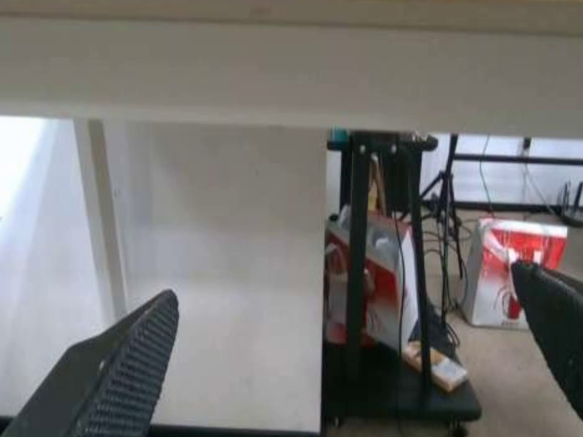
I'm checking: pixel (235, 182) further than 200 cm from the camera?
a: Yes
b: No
b
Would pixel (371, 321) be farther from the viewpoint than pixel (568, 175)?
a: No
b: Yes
a
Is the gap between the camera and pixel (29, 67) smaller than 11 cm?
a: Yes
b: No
b
